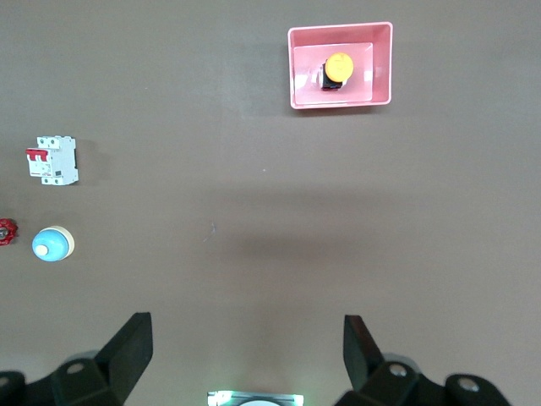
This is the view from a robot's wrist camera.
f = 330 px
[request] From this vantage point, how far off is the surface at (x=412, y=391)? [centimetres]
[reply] Estimated at 9.7 cm.
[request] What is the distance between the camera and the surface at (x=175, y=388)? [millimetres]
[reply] 672 mm.
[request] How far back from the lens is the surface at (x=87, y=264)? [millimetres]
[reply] 616 mm.
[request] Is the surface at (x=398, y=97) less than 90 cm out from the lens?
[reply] yes
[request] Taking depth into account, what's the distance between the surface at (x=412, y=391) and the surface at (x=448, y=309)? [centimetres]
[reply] Around 61.1 cm, point to point.
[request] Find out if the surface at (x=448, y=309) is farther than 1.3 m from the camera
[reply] no
